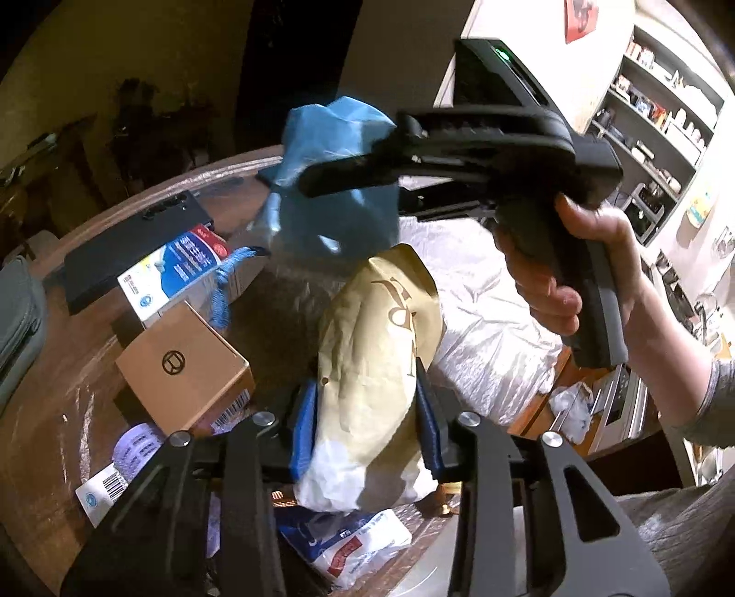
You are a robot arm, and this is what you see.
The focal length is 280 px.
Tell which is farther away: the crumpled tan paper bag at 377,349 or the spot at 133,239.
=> spot at 133,239
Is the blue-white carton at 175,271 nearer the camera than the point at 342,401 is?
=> No
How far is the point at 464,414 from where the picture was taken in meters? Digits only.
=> 0.076
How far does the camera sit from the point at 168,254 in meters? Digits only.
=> 0.142
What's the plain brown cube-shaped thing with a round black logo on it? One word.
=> Box
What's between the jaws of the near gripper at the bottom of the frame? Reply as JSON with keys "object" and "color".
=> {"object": "crumpled paper bag", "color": "tan"}
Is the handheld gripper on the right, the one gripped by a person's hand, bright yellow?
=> No, the gripper in the person's hand is black.
